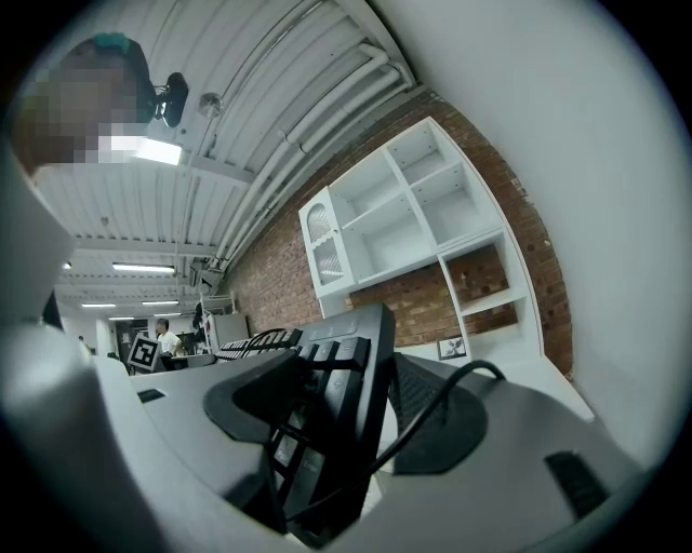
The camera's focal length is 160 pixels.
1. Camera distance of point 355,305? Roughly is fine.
around 47 inches
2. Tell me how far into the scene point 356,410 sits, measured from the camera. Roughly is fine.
around 3 inches
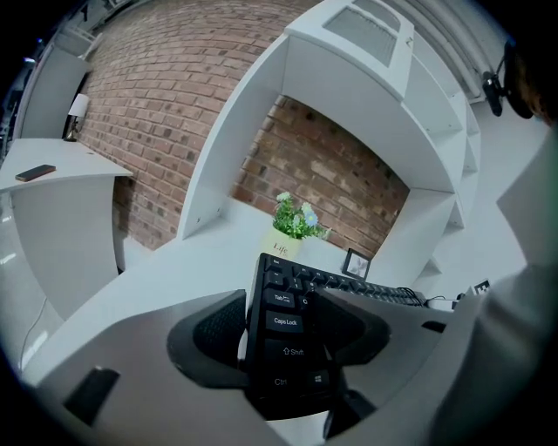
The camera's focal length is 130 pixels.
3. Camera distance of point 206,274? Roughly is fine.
around 8 inches
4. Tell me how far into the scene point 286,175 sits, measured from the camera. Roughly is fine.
around 20 inches
